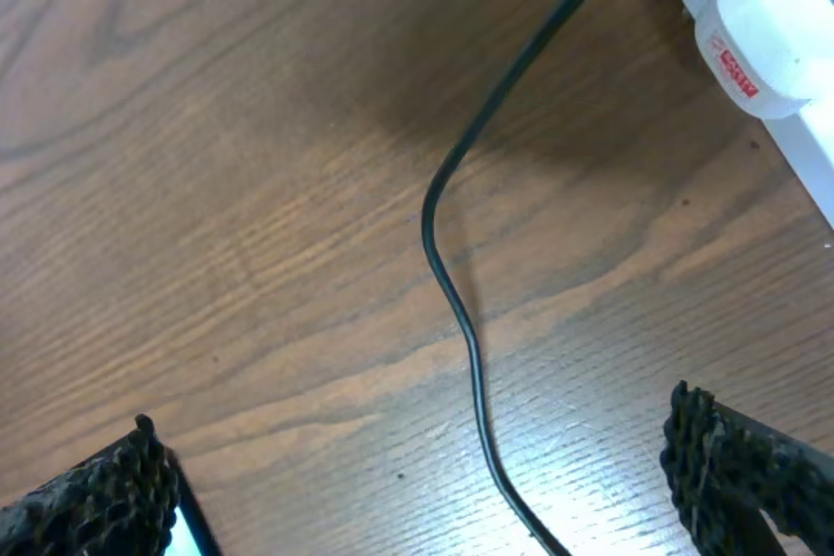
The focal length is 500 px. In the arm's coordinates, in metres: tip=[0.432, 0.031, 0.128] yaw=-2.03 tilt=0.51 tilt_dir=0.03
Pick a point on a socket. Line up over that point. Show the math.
Socket: pixel (823, 93)
Going straight down, the gripper lands at: (477, 360)
Offset right in the image ≈ 0.107 m
Offset up in the image ≈ 0.091 m
Image right, in the arm's axes = (cos(yaw), sin(yaw)) = (cos(-2.03), sin(-2.03)) = (-0.443, -0.896)
Image up, in the arm's axes = (-sin(yaw), cos(yaw)) = (0.896, -0.443)
Move = offset right × image right + offset up × image up = 0.107 × (-0.443, -0.896) + 0.091 × (0.896, -0.443) = (0.034, -0.136) m
Target = tip + move = (0.432, 0.031) + (0.034, -0.136) = (0.466, -0.105) m
Length of the move = √(0.034² + (-0.136)²) = 0.140 m
Lined up before the move (within 0.02 m)? 0.140 ≥ 0.02, so no
